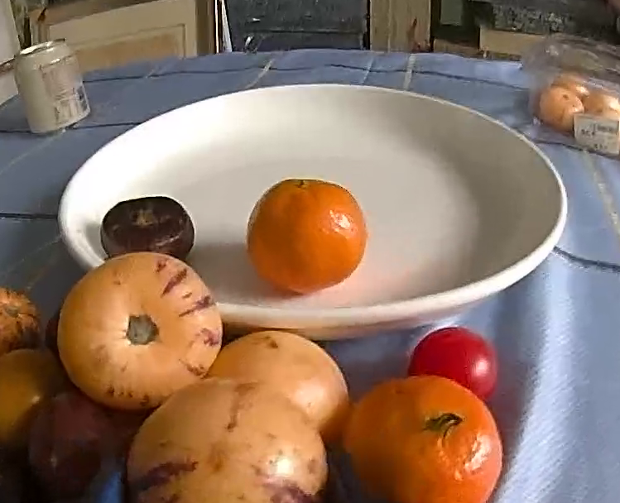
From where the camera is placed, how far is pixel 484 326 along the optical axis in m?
0.203

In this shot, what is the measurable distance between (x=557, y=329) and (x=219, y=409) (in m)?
0.158

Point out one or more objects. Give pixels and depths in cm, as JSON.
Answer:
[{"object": "dark fruit", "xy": [147, 227], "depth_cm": 21.7}, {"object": "white bowl", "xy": [481, 254], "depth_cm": 23.0}, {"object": "mandarin", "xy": [307, 235], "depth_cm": 18.6}, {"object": "pale yellow purple-streaked fruit", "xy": [228, 473], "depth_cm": 9.1}]

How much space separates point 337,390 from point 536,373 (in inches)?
3.30

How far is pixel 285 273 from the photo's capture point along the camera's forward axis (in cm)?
19.2

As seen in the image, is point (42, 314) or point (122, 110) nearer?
point (42, 314)

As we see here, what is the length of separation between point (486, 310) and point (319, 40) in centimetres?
127.7

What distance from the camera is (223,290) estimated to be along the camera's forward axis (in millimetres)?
214

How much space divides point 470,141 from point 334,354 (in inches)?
7.28

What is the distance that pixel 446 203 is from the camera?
277 mm

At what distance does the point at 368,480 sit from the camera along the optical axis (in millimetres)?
122

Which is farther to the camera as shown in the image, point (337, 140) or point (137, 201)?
point (337, 140)

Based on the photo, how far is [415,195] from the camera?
11.26 inches

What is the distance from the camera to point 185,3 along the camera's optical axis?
4.064 ft

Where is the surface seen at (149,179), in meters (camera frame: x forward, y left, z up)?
(0.298, 0.096, 0.046)

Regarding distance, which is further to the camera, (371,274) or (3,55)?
(3,55)

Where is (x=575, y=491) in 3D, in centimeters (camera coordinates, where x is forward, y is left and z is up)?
(13.8, -9.1, -7.3)

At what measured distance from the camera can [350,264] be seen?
19.3cm
